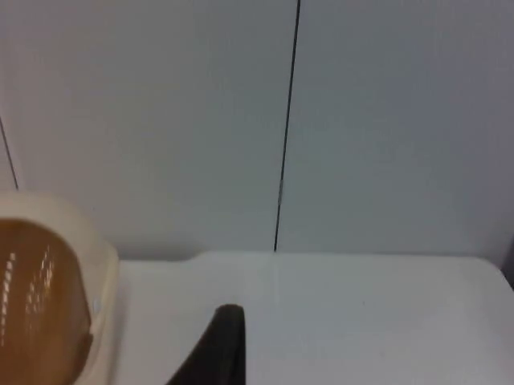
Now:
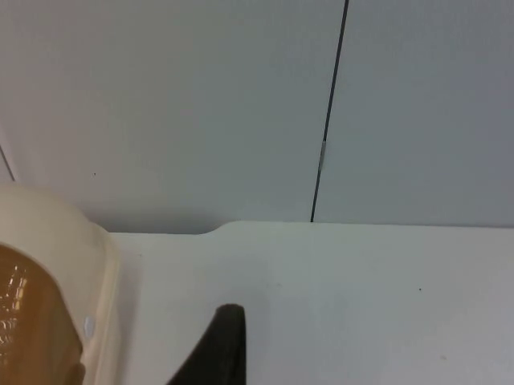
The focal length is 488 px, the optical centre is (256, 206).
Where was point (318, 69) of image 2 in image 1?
[274, 122]
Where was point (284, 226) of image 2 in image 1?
[252, 255]
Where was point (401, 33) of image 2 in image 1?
[334, 95]
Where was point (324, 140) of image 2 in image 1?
[282, 179]
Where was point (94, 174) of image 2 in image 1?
[92, 209]
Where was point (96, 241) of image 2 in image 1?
[100, 248]
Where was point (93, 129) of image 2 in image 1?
[95, 170]
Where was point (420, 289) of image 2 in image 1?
[364, 302]
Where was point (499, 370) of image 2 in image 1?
[427, 361]
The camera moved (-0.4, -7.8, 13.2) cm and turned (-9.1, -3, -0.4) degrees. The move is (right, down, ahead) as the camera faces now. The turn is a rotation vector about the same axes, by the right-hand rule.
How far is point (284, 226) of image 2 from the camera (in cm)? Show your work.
In image 1: (252, 255)
Lens distortion: small
With the camera's turn undone = (252, 255) rotated by (9.1, 3, 0.4) degrees = (278, 177)
Shift in y = 177 − 226 = -49 px
Pixels from centre = 177 − 206 = -29 px
Depth = (focal length × move down − pixels from centre × move ahead) ÷ shift = (488 × (-7.8) − (-29) × 13.2) ÷ (-49) = (-3806.4 − (-382.8)) ÷ (-49) = -3423.6 ÷ (-49) = 69.9 cm
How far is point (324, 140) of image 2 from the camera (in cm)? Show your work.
In image 1: (282, 179)
Lens distortion: small
With the camera's turn undone = (282, 179) rotated by (9.1, 3, 0.4) degrees = (309, 100)
Shift in y = 100 − 140 = -40 px
Pixels from centre = 100 − 206 = -106 px
Depth = (focal length × move down − pixels from centre × move ahead) ÷ shift = (488 × (-7.8) − (-106) × 13.2) ÷ (-40) = (-3806.4 − (-1399.2)) ÷ (-40) = -2407.2 ÷ (-40) = 60.2 cm
